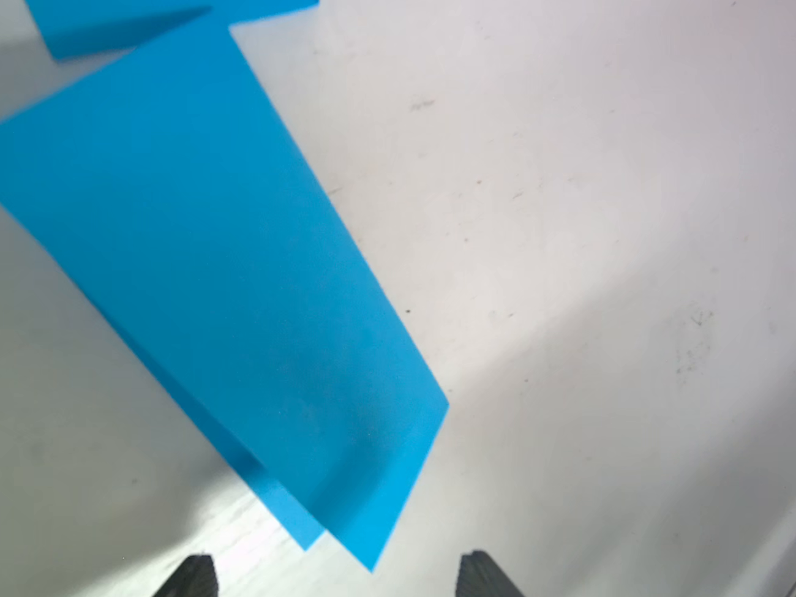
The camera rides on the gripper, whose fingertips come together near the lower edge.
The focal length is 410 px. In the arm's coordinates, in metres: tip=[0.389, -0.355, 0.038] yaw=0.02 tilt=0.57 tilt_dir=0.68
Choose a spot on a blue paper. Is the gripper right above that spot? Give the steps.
Blue paper: pixel (205, 262)
Going straight down, the gripper lands at: (299, 516)
Error right in the picture ≈ -0.024 m
Error up in the picture ≈ 0.066 m
Picture right, in the arm's axes = (cos(yaw), sin(yaw)) = (cos(0.02), sin(0.02)) = (1.000, 0.020)
Picture up, in the arm's axes = (-sin(yaw), cos(yaw)) = (-0.020, 1.000)
Move = error right × picture right + error up × picture up = -0.024 × (1.000, 0.020) + 0.066 × (-0.020, 1.000) = (-0.025, 0.066) m
Target = tip + move = (0.389, -0.355) + (-0.025, 0.066) = (0.364, -0.289) m
Distance to move = √((-0.025)² + 0.066²) = 0.071 m
Lined up (within 0.02 m)? 0.071 ≥ 0.02, so no
